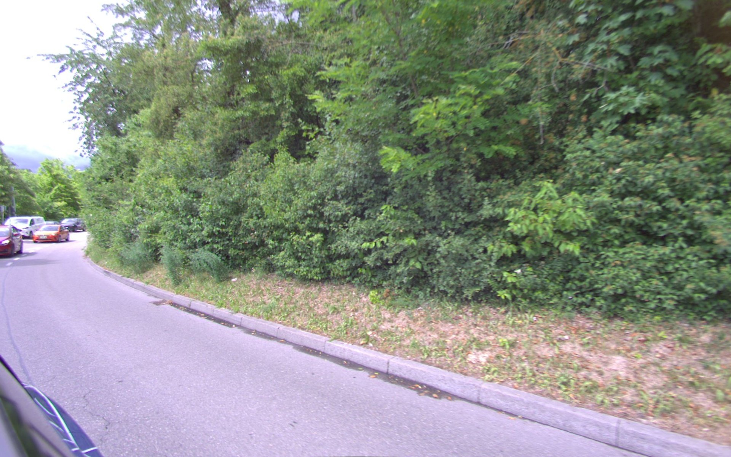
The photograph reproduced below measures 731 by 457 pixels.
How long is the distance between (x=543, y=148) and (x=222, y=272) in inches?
254

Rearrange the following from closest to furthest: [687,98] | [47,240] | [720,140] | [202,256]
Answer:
[720,140], [687,98], [202,256], [47,240]

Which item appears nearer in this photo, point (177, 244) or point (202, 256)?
point (202, 256)

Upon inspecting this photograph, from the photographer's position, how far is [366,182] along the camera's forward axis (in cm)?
535

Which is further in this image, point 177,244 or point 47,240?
point 47,240

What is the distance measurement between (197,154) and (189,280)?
3179 millimetres

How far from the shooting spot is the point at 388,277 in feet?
17.7

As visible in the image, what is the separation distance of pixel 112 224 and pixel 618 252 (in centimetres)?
1492

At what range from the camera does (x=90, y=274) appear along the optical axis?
45.0 feet

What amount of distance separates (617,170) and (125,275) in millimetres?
12089

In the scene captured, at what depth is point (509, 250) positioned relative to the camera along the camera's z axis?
4.11m

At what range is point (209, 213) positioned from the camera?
784 centimetres

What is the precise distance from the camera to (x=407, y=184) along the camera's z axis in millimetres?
4798

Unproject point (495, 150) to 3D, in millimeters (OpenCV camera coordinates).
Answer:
(1603, -878, 4482)

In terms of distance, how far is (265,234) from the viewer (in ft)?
22.6

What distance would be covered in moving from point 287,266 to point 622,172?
5.10 meters

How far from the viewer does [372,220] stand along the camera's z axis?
5.38 metres

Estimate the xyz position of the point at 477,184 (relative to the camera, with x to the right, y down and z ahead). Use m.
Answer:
(1.40, -0.49, 4.53)

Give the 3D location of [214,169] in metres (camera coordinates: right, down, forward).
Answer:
(-3.33, -1.28, 8.67)

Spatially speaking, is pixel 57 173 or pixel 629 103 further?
pixel 57 173

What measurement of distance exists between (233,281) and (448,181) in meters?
5.38

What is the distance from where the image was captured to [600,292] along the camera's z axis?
12.5 ft

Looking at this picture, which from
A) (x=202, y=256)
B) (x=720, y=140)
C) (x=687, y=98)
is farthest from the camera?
(x=202, y=256)
